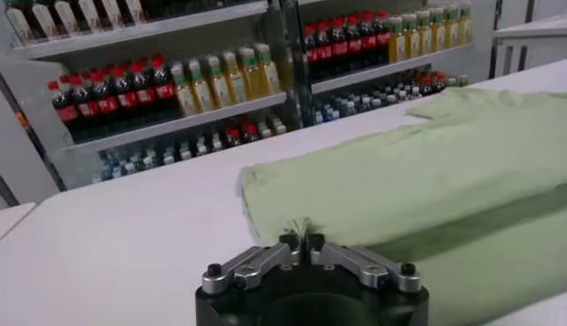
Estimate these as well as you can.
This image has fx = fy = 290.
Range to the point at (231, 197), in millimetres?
406 mm.
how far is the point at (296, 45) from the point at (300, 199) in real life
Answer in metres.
0.928 m.
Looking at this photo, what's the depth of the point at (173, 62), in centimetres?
134.8 cm.
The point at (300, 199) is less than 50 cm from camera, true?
Yes.
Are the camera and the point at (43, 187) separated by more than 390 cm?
No.
